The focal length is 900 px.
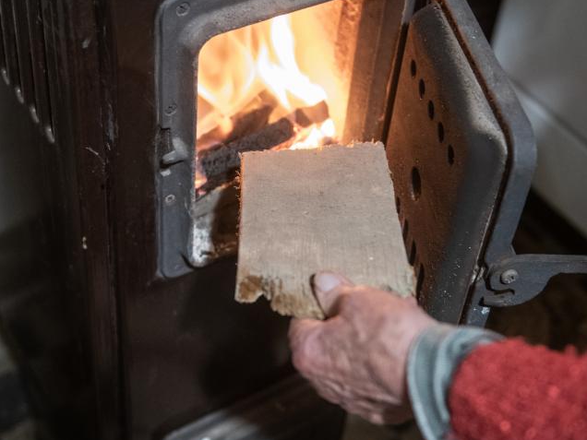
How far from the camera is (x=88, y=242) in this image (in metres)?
0.97

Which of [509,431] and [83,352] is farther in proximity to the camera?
[83,352]

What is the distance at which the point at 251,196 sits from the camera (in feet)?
2.81

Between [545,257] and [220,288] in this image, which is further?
[220,288]

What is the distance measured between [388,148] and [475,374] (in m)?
0.41

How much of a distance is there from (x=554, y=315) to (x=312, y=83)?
93cm

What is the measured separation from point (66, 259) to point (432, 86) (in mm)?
480

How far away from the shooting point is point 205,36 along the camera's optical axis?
2.79ft

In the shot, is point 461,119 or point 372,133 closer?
point 461,119

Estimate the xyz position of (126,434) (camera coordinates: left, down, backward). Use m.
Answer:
(0.23, 0.30, -1.24)

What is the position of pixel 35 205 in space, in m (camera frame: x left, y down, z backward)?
(0.32, -0.02, -1.11)

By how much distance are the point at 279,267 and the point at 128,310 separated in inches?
12.7

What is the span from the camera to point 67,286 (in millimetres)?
1103

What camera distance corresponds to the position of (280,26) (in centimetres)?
113

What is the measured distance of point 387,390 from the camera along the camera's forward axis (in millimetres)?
766

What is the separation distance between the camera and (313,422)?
140 cm

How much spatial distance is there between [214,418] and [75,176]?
52 cm

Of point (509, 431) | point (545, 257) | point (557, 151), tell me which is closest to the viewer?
point (509, 431)

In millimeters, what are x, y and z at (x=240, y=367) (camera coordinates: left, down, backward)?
(75, 208, -1260)

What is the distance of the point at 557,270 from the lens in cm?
85

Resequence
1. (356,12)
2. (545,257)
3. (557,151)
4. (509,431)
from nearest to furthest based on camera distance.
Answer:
(509,431), (545,257), (356,12), (557,151)

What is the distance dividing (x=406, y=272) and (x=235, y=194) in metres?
0.34

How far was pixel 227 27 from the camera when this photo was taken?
33.7 inches
